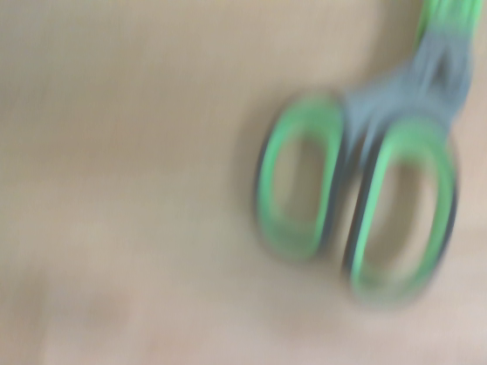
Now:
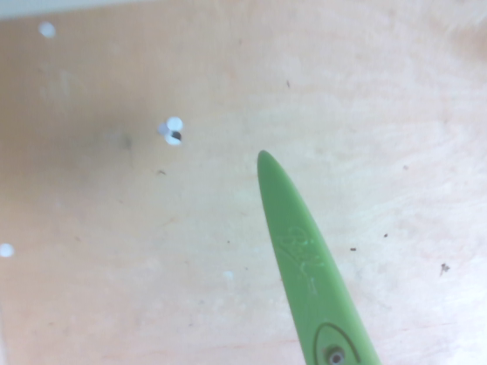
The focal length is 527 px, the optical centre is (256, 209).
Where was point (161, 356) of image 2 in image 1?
out of view
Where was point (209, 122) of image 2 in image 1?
out of view
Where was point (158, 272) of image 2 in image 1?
out of view
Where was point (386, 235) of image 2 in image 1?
out of view
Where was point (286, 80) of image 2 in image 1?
out of view
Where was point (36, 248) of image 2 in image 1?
out of view
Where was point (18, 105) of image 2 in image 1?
out of view
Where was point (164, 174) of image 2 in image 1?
out of view
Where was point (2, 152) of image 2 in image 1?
out of view
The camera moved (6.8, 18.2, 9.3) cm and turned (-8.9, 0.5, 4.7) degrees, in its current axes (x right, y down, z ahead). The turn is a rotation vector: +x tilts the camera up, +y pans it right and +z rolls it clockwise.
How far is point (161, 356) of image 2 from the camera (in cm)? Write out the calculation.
Same point in image 1: out of view, so can't triangulate
Depth by eye ~ 31.1 cm
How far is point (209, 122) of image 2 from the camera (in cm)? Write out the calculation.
Same point in image 1: out of view, so can't triangulate
Depth by eye ~ 30.9 cm
